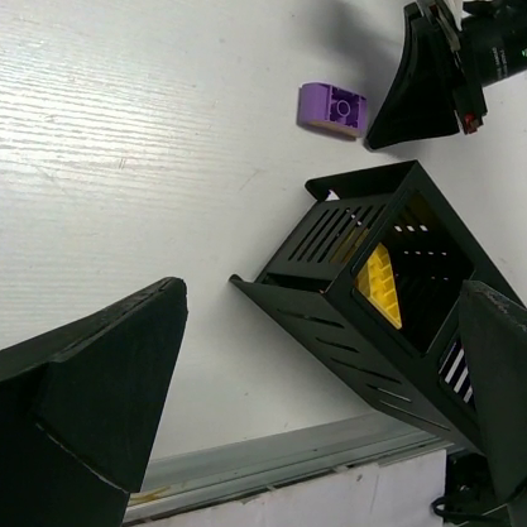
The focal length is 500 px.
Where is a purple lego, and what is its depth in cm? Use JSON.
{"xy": [329, 106], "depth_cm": 40.2}
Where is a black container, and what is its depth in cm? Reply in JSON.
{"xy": [407, 369], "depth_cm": 30.6}
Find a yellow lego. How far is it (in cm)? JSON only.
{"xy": [374, 281], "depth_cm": 33.1}
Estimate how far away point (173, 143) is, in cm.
35.1
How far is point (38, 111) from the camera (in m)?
0.303
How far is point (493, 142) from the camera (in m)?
0.561
